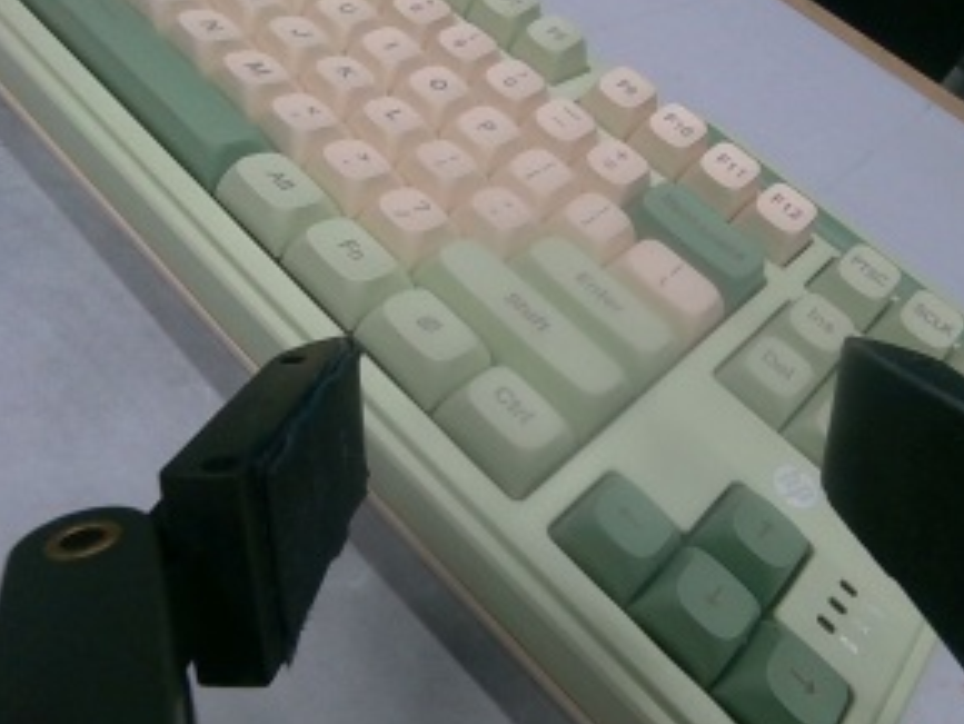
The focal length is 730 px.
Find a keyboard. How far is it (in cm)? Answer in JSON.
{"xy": [361, 138], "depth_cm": 17.5}
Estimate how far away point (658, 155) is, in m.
0.20
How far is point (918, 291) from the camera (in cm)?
18.3
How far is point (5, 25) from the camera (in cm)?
17.0
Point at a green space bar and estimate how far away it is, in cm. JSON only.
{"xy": [135, 61], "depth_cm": 16.3}
